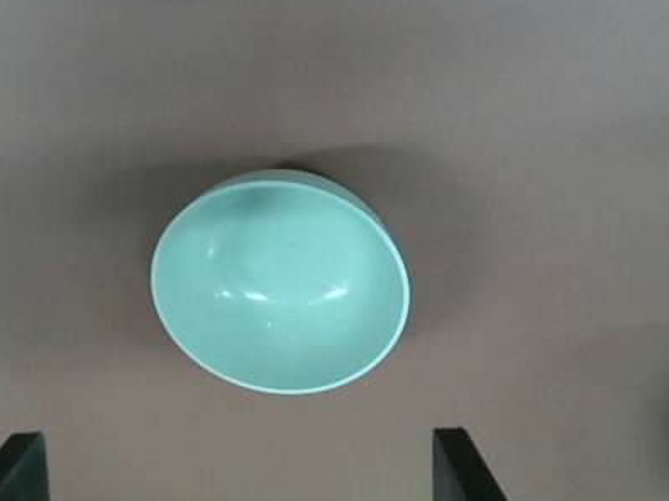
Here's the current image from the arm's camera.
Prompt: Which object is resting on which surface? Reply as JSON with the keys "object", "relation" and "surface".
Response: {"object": "mint-green bowl", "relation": "on", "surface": "plain grey-brown surface"}

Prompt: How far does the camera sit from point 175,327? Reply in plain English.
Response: Roughly 36.7 cm from the viewpoint.

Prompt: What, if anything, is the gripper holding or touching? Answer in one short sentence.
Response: The gripper isn't holding or touching anything.

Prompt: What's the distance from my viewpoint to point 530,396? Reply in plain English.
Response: About 43.9 cm.

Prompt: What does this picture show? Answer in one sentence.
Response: An empty, glossy mint-green bowl sits on a plain grey-brown surface, with two dark gripper fingers at the bottom edge of the view.

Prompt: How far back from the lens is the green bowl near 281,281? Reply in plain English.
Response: I'd say 39.3 cm.

